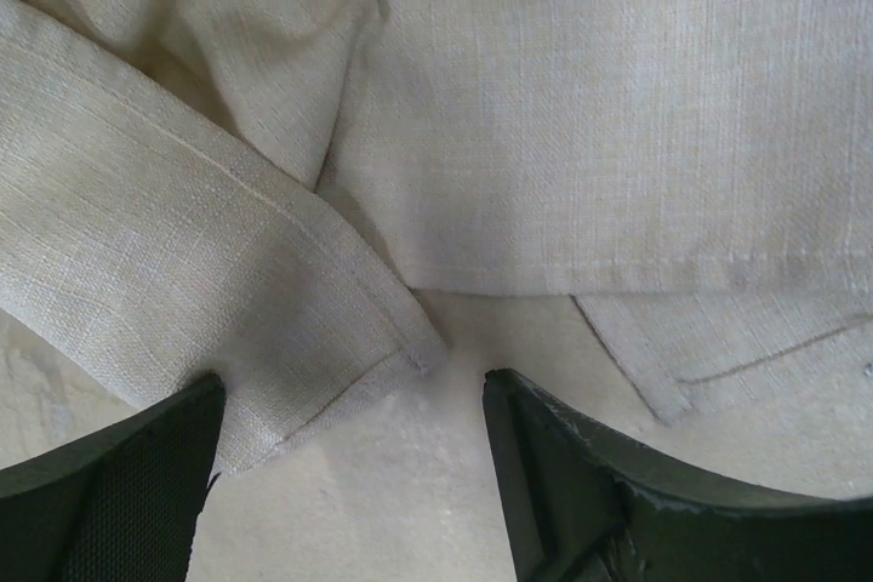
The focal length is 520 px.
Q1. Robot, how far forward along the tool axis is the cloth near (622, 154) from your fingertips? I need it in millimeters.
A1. I'd say 32 millimeters.

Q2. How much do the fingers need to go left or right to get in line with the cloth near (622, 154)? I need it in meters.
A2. Looks like 0.066 meters to the right.

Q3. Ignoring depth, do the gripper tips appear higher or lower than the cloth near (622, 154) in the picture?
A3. In the picture, the gripper tips appear lower than the cloth near (622, 154).

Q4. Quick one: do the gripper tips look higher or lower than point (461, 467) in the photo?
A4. The gripper tips are higher in the photo.

